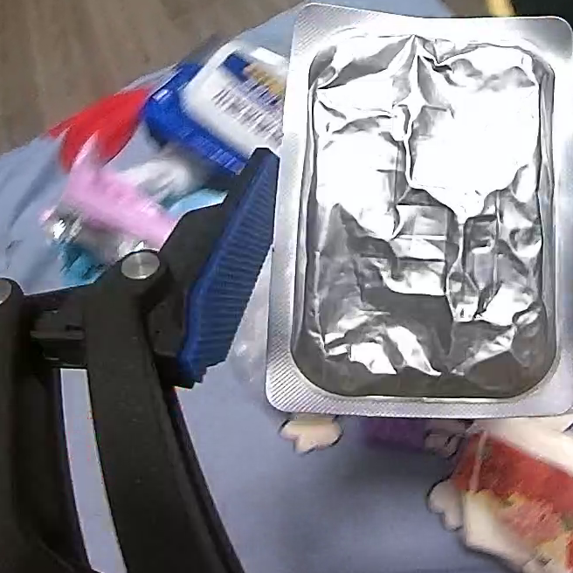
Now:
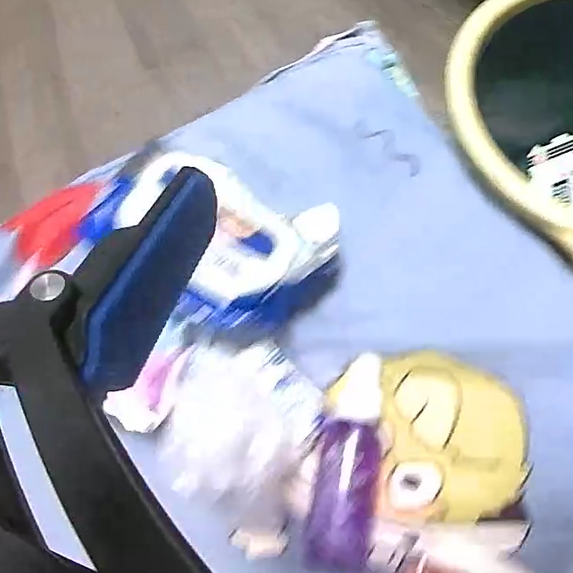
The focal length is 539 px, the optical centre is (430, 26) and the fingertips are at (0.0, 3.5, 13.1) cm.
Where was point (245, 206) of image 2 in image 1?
[297, 103]
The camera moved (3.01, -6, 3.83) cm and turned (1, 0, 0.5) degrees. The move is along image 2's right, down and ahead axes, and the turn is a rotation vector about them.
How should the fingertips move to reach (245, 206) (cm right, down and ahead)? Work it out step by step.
Same point in image 1: (297, 103)
Lens distortion: too large to triangulate
Depth ≈ 29.1 cm
Right of the camera ≈ -10.9 cm
Down from the camera ≈ 10.6 cm
Offset = (right, down, depth) - fingertips = (-10.9, 10.6, 29.1) - (0.0, 3.5, 13.1) = (-10.9, 7.1, 16.0) cm
If I closed now, would that point be between the fingertips? no
